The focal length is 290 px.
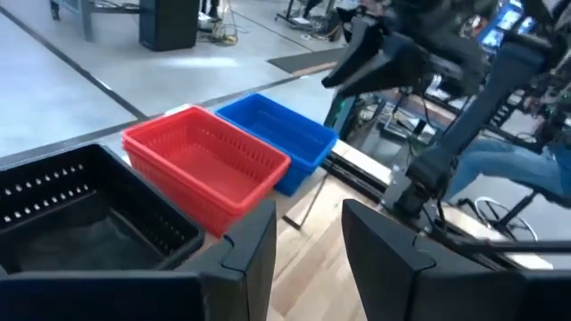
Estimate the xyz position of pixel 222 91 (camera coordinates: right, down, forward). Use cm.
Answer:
(-61.5, -68.0, 273.4)

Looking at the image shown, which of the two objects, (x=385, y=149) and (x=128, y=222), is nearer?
(x=128, y=222)

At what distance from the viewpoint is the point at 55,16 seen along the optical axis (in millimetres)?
3004

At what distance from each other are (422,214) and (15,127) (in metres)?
2.149

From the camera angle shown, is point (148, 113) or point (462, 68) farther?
point (148, 113)

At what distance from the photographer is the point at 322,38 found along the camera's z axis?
5426 millimetres

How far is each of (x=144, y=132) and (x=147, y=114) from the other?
6.592ft

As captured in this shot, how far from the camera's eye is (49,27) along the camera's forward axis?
2770 millimetres

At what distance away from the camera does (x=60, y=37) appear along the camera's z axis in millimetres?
2689

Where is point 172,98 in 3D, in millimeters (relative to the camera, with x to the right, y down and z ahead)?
(-948, -533, 2375)

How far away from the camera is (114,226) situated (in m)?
0.282

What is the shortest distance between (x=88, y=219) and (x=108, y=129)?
188.4 cm

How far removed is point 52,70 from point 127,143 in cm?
262.9

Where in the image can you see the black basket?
[80,214]

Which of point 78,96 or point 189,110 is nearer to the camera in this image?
point 189,110

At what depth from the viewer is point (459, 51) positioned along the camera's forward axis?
27.8cm

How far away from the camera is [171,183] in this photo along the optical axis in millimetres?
297

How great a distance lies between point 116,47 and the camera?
284.3 centimetres
